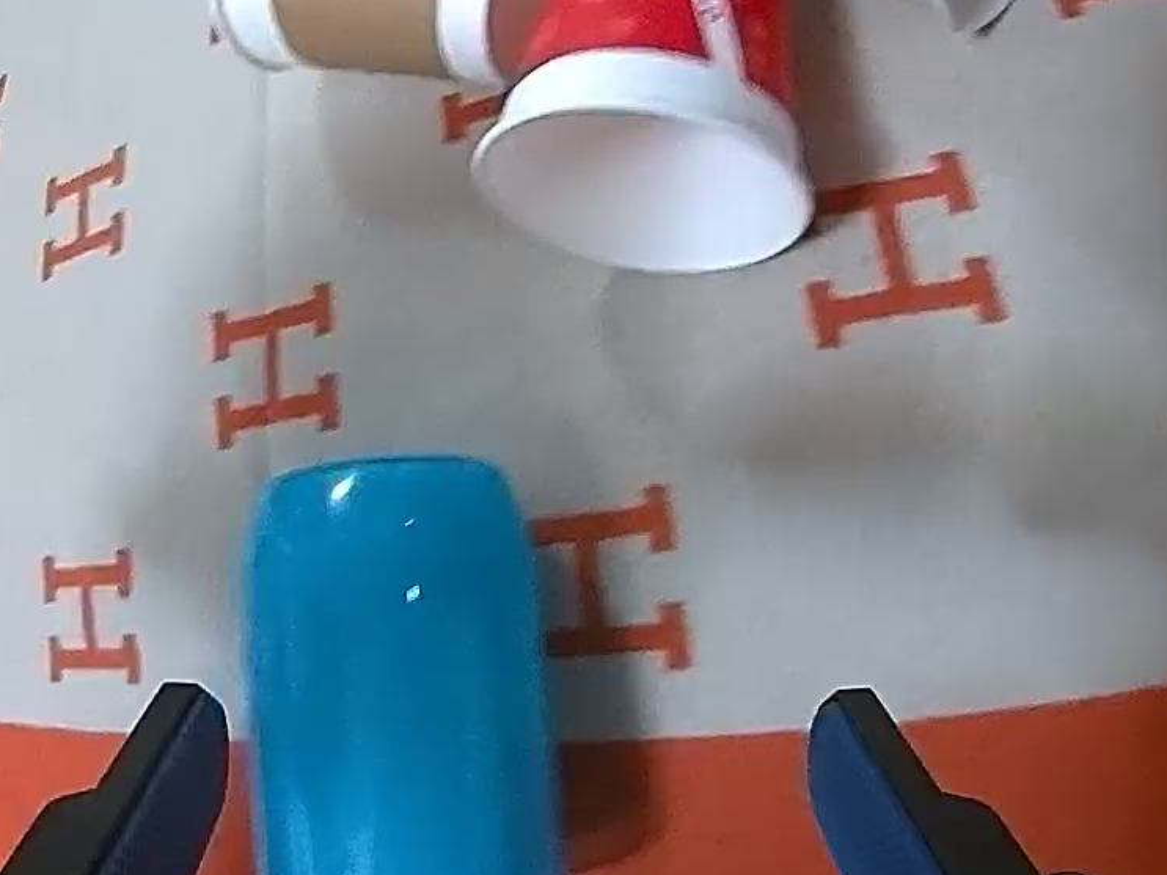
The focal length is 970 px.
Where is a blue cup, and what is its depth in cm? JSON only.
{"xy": [409, 806], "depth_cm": 18.7}
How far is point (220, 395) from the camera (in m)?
0.29
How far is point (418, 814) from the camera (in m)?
0.19
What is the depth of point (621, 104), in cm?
17.3
